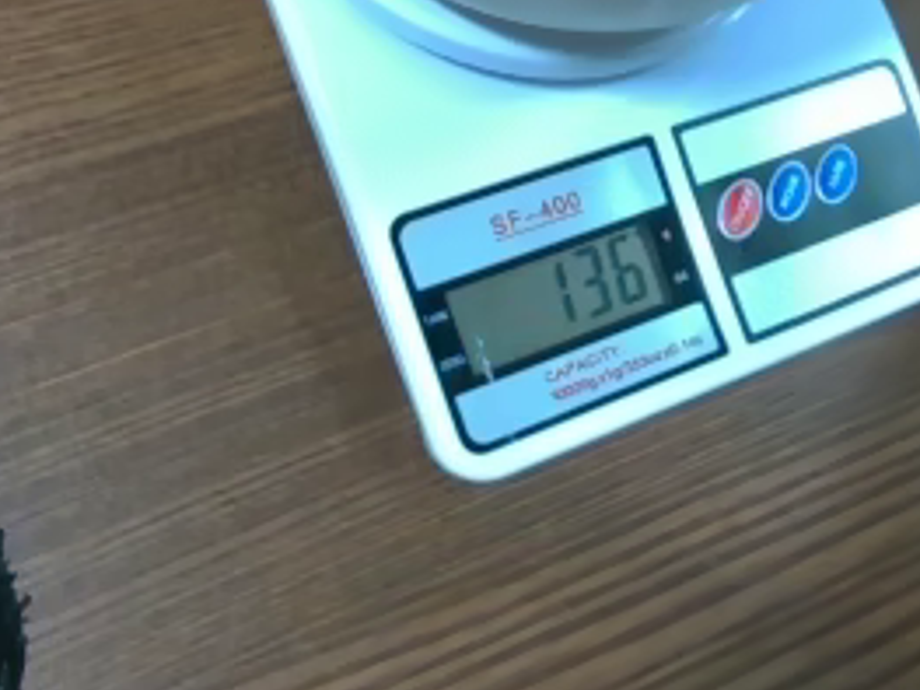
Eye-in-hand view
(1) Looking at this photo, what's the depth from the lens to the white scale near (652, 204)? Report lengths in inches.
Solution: Approximately 10.7 inches.
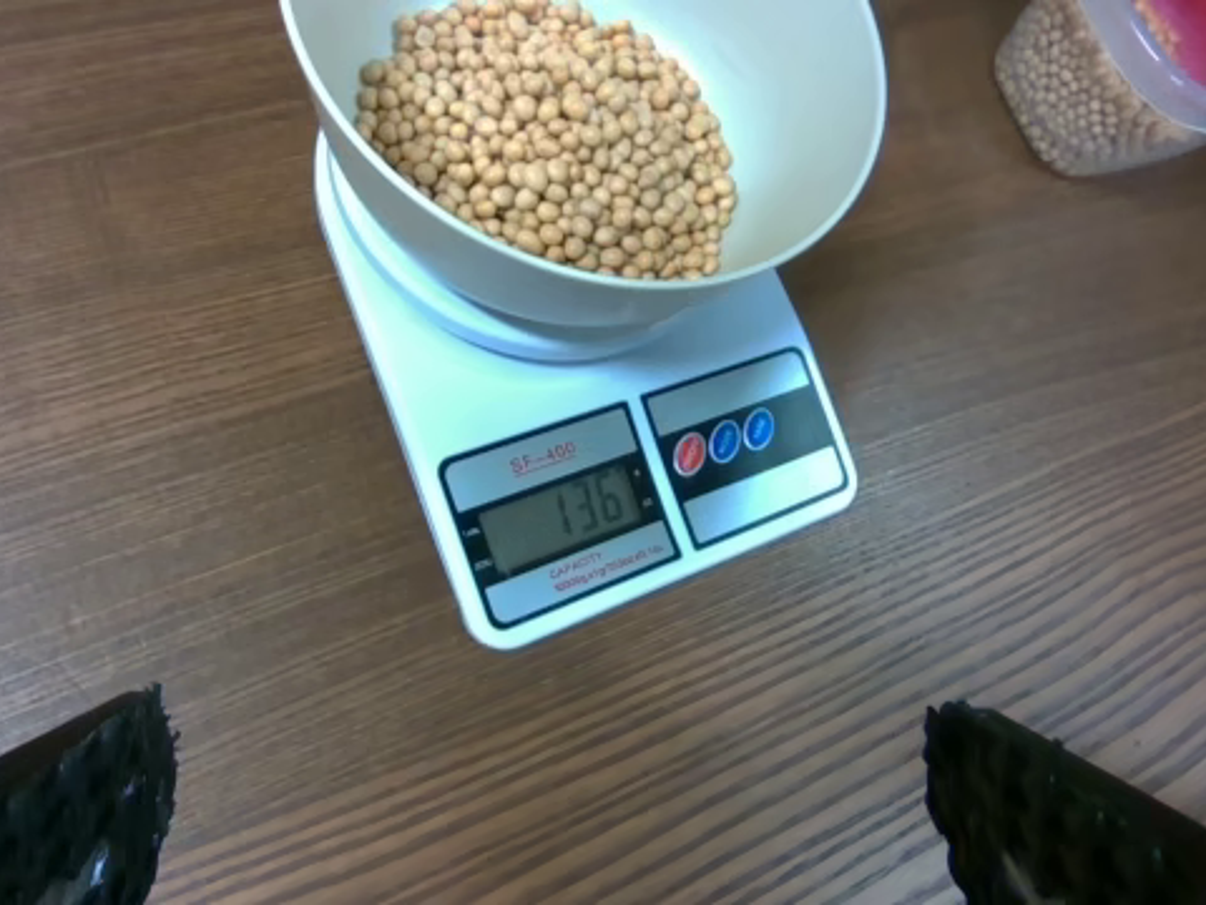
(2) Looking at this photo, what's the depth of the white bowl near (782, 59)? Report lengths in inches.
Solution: Approximately 10.4 inches.
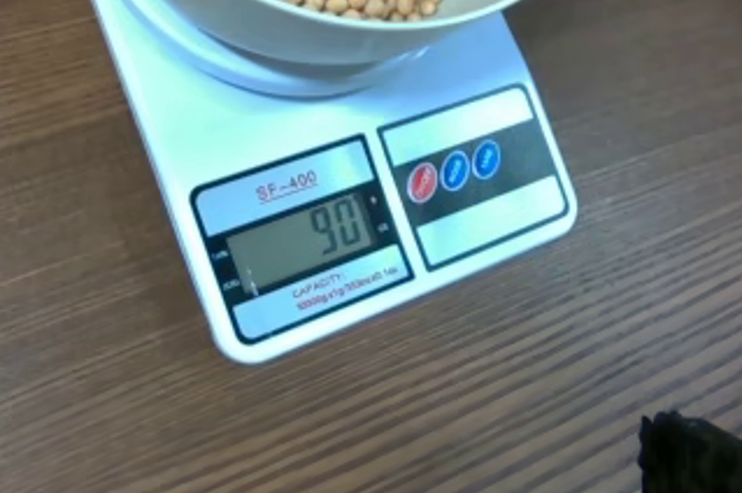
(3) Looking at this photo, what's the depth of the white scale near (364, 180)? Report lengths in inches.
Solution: Approximately 10.5 inches.
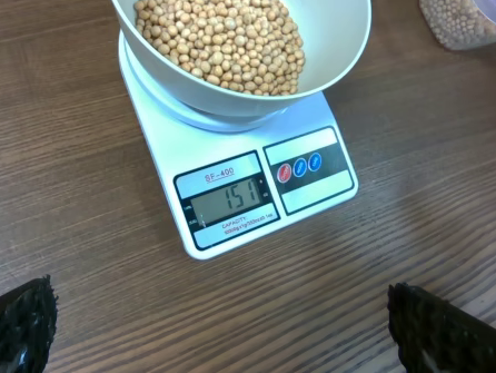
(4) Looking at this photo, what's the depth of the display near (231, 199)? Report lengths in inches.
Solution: Approximately 10.3 inches.
